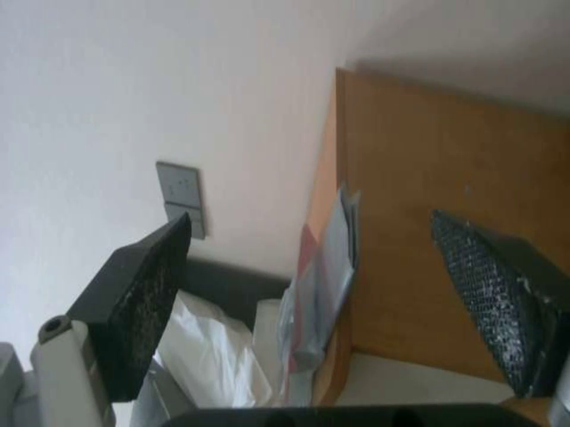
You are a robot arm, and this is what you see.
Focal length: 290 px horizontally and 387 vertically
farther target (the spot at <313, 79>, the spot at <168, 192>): the spot at <168, 192>
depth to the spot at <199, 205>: 655 mm
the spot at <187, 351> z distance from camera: 728 mm
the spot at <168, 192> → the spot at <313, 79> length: 372 mm
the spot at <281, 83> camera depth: 478 mm
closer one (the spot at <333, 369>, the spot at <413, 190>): the spot at <333, 369>
